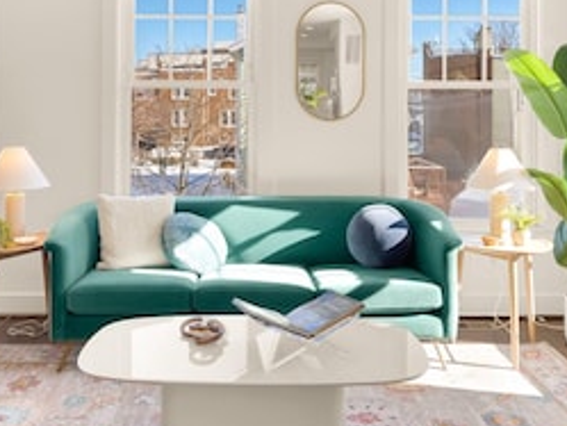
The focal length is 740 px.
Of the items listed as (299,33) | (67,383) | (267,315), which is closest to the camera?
(267,315)

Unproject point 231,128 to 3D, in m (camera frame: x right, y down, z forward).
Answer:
(-0.32, -0.52, 4.46)

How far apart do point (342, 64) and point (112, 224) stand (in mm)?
1615

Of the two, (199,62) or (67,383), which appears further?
(199,62)

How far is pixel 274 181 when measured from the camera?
4404mm

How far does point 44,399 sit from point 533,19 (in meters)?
3.38

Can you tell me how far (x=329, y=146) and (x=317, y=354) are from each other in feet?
6.69

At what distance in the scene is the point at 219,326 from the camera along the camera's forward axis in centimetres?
280

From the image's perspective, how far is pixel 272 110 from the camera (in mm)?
4347

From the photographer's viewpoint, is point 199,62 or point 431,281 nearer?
point 431,281

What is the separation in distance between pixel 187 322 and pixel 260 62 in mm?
1945

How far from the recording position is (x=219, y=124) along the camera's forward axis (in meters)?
4.45

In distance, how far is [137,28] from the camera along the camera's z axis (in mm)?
4330

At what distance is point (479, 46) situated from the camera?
4.42 m

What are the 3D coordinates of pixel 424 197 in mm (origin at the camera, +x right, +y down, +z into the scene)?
(848, -110, 4530)

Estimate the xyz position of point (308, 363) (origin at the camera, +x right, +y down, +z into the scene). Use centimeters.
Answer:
(8, 47, 246)

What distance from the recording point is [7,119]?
4.29 metres

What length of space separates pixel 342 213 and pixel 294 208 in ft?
0.86

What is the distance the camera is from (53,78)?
4275 mm

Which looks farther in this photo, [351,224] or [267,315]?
[351,224]

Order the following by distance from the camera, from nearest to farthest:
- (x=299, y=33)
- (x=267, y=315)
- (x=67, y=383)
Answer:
(x=267, y=315) < (x=67, y=383) < (x=299, y=33)

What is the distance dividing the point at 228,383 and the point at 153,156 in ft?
7.95

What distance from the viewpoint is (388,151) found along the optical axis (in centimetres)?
439
